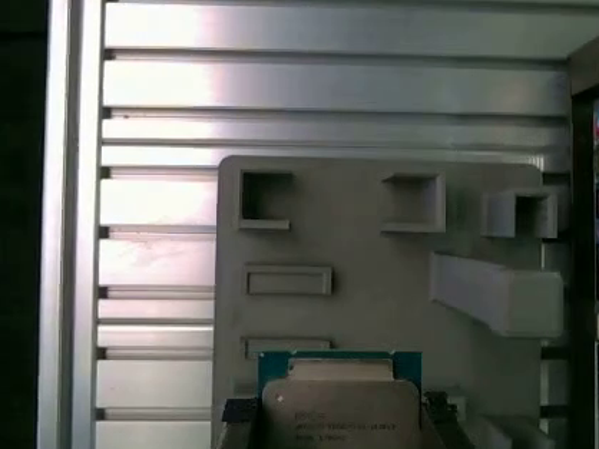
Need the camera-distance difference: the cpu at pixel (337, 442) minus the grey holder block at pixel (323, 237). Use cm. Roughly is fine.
roughly -22 centimeters
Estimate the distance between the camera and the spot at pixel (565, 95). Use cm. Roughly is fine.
roughly 39 centimeters
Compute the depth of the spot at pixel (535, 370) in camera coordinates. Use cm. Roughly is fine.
roughly 38 centimeters
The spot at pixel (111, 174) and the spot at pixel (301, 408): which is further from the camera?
the spot at pixel (111, 174)
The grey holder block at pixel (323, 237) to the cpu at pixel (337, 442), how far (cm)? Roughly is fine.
roughly 23 centimeters
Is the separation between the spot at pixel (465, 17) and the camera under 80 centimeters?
yes
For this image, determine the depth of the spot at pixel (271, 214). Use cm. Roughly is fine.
roughly 38 centimeters
